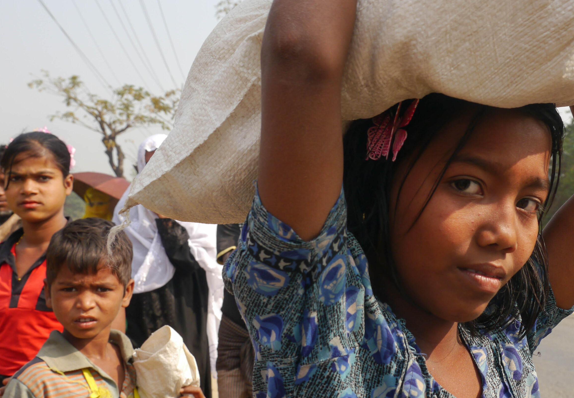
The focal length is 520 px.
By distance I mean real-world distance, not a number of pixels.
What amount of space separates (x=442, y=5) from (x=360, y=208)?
410 mm

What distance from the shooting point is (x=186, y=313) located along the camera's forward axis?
130 inches

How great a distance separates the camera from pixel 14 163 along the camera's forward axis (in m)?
2.77

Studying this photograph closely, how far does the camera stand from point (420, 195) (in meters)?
0.91

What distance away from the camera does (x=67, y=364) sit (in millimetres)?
1922

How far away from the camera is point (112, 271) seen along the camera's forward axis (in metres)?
2.18

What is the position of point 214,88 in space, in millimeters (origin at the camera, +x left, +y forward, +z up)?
(124, 888, 188)

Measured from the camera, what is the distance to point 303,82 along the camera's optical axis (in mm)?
711

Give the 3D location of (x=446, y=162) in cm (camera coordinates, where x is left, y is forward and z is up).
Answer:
(-28, 91, 6)

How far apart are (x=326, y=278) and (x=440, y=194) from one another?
0.83 feet

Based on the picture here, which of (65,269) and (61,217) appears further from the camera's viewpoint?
(61,217)

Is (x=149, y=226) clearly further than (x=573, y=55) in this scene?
Yes

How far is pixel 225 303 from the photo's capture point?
274 centimetres

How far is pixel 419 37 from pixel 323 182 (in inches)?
9.6

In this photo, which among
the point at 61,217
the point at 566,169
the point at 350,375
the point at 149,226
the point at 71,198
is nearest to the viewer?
the point at 350,375

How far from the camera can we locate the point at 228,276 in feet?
2.84

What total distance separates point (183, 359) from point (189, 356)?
11cm

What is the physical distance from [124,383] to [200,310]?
4.36ft

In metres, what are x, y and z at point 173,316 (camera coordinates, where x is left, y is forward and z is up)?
(0.70, 3.23, -0.73)

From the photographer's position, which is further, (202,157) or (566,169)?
(566,169)

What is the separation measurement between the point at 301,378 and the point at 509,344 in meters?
0.59

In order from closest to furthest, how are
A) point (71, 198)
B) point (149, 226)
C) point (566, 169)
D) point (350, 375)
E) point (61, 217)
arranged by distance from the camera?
1. point (350, 375)
2. point (61, 217)
3. point (149, 226)
4. point (566, 169)
5. point (71, 198)

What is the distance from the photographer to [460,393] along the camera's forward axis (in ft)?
3.36
